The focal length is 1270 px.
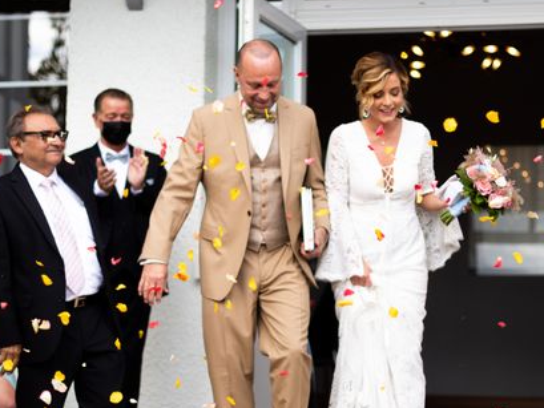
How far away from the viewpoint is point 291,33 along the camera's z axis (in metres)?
7.13

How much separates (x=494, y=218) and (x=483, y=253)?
298 inches

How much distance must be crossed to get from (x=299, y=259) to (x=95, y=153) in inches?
55.7

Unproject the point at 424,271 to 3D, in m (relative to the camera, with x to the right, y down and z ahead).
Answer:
(0.73, 0.32, 6.01)

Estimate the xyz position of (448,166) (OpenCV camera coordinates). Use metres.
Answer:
(1.87, -0.39, 13.35)

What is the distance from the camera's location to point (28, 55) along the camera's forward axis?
7886mm

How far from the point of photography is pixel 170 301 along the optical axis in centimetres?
720

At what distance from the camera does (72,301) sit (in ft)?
18.5

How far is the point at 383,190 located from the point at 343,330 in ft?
2.24

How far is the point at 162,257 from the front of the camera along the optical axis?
18.5 feet

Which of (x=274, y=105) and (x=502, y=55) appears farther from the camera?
(x=502, y=55)

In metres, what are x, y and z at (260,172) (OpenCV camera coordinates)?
(-0.05, -0.15, 5.80)

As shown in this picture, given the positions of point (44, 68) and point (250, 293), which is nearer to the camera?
point (250, 293)

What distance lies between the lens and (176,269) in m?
7.18

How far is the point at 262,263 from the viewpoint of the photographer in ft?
18.9

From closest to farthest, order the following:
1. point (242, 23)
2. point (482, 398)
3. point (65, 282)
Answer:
point (65, 282), point (242, 23), point (482, 398)

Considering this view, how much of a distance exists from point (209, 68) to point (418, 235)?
1.91m

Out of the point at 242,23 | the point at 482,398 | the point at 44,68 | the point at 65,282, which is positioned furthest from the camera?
the point at 482,398

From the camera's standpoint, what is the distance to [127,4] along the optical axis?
738 cm

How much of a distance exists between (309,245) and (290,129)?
21.9 inches

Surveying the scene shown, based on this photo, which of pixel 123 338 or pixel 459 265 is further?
pixel 459 265

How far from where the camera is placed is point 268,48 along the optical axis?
18.6 ft

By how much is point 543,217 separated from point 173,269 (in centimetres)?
701
